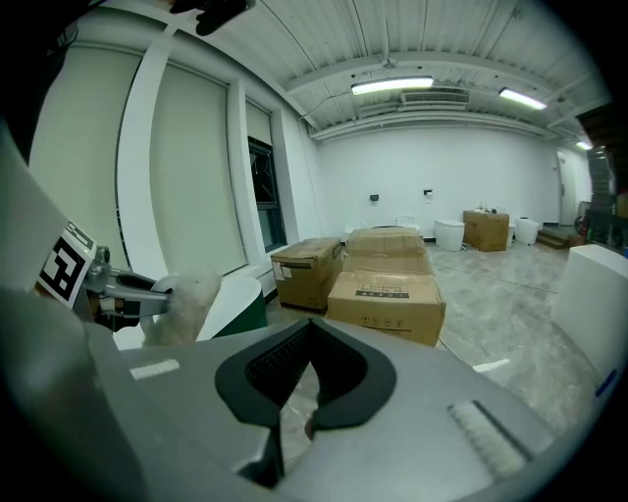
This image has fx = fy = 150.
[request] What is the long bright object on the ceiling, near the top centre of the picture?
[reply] It is a ceiling light that is switched on.
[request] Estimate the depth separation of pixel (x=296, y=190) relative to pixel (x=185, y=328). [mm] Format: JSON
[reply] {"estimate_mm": 1936}
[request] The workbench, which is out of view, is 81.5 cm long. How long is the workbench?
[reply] The workbench is 81.5 cm long.
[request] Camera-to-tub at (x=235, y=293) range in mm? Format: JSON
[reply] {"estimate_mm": 778}
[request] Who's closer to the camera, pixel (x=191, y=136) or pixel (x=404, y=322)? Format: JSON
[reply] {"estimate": "pixel (x=404, y=322)"}
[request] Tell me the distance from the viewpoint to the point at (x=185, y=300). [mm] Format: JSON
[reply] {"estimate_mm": 139}
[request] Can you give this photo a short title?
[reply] Gripper view of a white-walled room
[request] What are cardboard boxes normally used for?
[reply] Packing, storing or shipping goods
